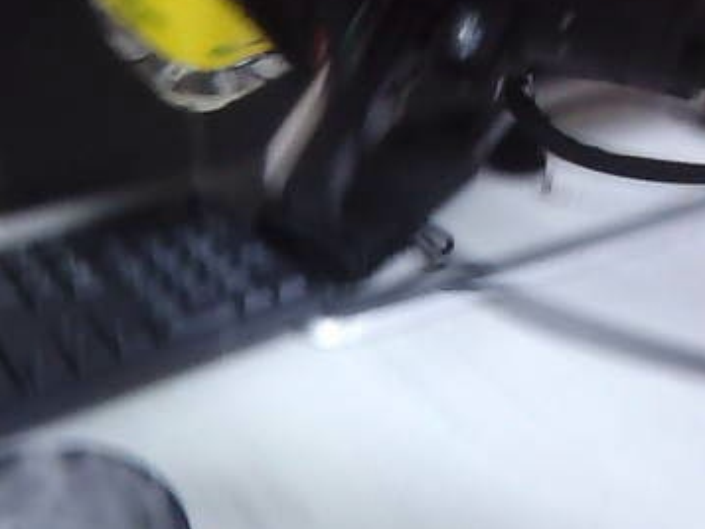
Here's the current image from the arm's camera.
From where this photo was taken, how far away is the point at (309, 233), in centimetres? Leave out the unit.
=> 45.8
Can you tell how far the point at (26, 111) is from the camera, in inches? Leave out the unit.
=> 13.8
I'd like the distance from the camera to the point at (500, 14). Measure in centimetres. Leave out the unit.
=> 19.9
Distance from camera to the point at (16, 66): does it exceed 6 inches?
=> Yep
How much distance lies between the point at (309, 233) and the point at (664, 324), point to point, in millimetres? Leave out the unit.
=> 180
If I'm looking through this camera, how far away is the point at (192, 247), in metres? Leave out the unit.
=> 0.457
